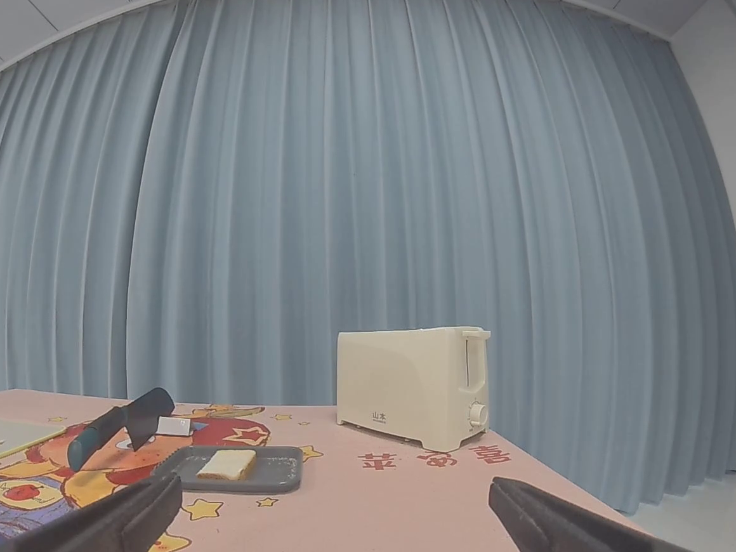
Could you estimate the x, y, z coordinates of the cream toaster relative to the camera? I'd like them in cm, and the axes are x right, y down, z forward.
(10.3, 8.6, 42.1)
